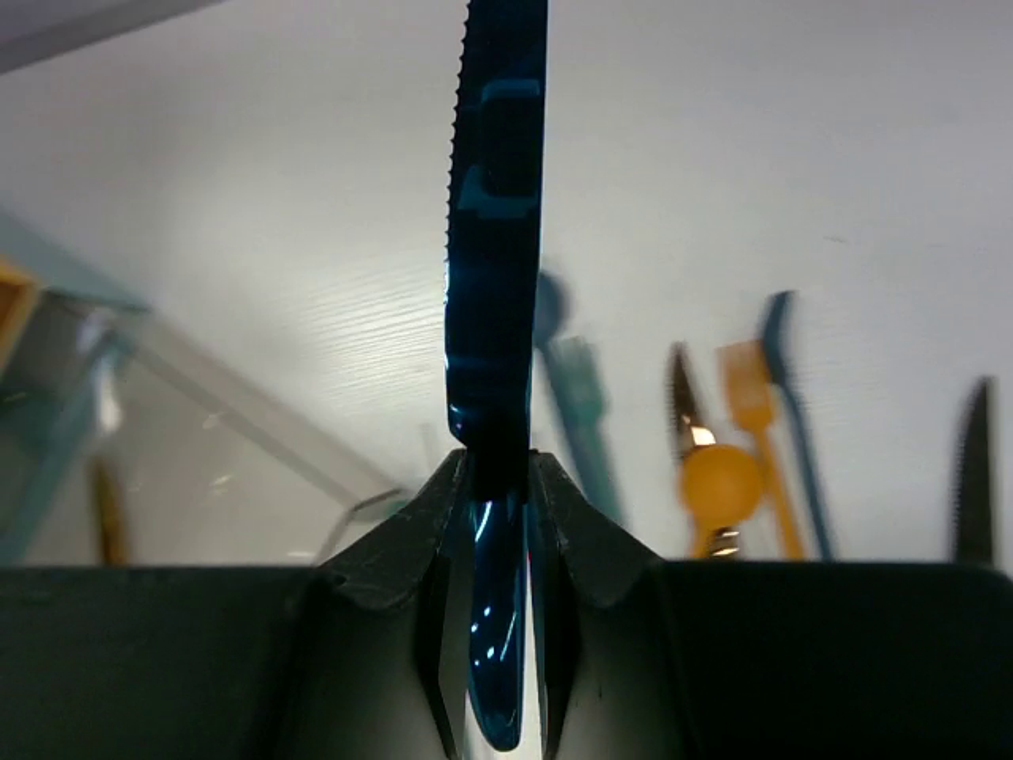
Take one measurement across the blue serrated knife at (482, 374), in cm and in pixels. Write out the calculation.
Real span ~ 1.8 cm
Edge pixels: (446, 373), (530, 376)
Span in the image = sqrt((530 - 446)**2 + (376 - 373)**2) = 84 px
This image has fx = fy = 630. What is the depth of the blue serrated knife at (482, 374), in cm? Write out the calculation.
Depth = focal length * real span / span in the image = 630 * 1.8 / 84 = 13.5 cm
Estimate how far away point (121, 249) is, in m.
0.433
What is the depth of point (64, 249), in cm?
44.5
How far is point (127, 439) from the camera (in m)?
0.419
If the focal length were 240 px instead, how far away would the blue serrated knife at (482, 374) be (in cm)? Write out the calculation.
Depth = focal length * real span / span in the image = 240 * 1.8 / 84 = 5.1 cm
